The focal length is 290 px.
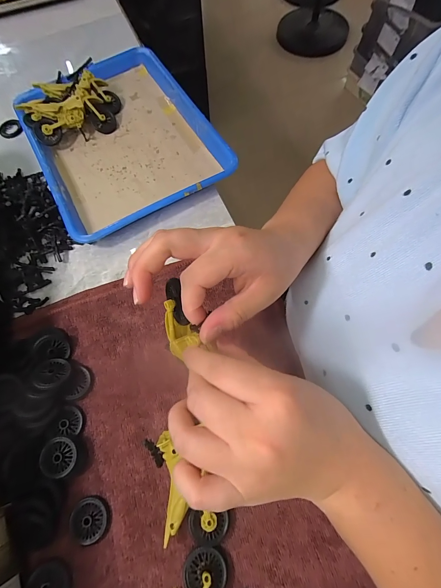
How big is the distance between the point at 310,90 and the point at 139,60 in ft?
5.10

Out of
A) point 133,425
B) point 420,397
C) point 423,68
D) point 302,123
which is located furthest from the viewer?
point 302,123

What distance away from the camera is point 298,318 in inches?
10.79

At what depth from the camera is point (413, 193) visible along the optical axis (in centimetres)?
19.4

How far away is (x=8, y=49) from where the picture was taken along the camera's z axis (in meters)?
0.58

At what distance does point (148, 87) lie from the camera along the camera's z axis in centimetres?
50.6

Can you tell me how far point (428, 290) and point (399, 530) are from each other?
0.14m

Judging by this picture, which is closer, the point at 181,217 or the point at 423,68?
the point at 423,68

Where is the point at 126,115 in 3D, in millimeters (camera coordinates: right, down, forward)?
(-159, -301, 482)

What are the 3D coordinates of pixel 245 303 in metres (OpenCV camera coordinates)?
(0.017, 0.007, 0.201)

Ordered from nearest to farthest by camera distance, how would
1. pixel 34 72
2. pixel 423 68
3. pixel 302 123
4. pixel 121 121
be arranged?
pixel 423 68 < pixel 121 121 < pixel 34 72 < pixel 302 123

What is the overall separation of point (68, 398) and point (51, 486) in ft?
0.27

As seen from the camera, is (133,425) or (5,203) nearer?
(133,425)

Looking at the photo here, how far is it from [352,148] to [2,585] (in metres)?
0.50

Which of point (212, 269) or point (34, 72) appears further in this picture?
point (34, 72)

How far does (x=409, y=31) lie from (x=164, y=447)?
1744mm

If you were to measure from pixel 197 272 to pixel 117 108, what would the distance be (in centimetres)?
45.1

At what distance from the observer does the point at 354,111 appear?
164.6 cm

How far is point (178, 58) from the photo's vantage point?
115.4 cm

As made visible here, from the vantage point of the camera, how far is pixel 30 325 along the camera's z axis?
1.127 ft

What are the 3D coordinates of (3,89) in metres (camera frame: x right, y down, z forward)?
(-0.412, -0.387, 0.537)

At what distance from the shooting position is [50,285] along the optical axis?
371 millimetres

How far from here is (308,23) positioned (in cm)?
185.9
